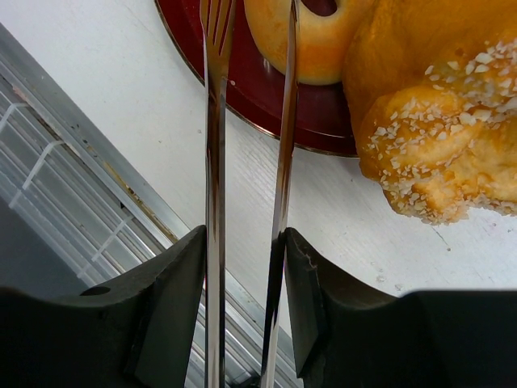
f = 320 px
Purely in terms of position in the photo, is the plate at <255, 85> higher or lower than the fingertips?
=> higher
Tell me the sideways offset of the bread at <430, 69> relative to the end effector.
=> right 2.6 inches
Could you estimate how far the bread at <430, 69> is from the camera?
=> 4.2 inches
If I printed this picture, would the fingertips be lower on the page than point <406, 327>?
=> no
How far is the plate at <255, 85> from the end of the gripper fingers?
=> 5.2 inches
